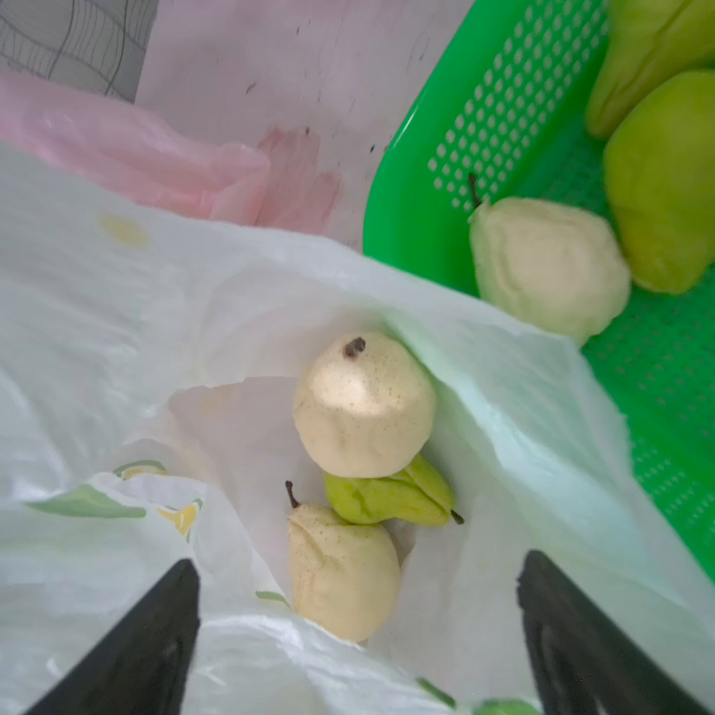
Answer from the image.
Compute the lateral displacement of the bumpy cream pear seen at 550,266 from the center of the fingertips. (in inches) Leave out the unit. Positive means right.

3.5

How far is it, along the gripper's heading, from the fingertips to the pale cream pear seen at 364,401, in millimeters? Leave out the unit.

98

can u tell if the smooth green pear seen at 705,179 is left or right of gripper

right

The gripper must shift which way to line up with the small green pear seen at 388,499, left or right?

right

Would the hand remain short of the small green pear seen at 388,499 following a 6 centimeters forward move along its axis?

Yes

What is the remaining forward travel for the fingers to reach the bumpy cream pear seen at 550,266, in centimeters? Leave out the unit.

12.2

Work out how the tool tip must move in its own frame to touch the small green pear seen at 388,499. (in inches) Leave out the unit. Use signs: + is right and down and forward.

(0.8, 3.9, 4.7)

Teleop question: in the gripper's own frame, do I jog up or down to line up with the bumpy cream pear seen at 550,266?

up

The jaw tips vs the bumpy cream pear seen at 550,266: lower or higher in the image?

Lower

